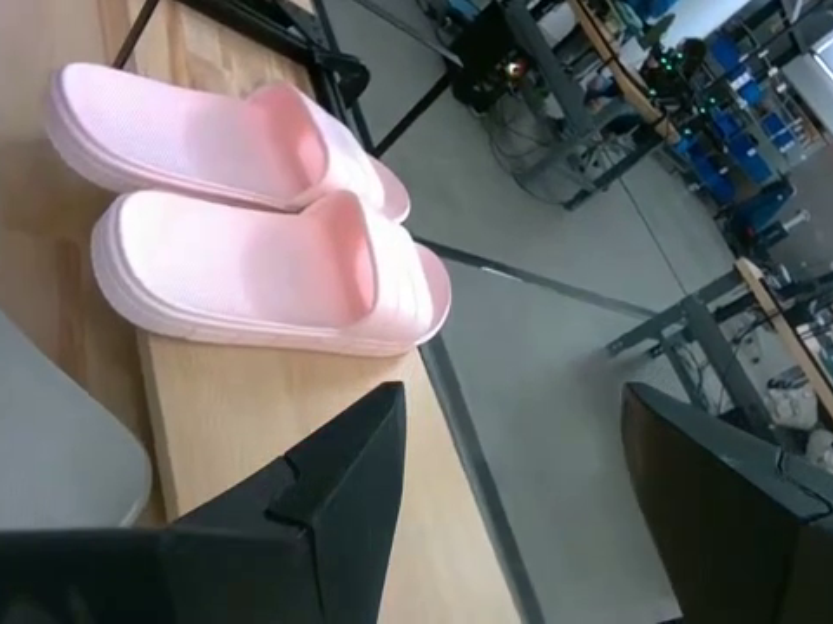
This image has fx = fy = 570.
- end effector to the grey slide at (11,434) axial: 4.3 inches
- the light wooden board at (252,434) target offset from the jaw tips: Left 4.9 inches / down 4.2 inches / forward 6.1 inches
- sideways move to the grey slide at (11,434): Left 8.2 inches
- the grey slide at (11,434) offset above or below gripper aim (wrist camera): Down 3.1 inches
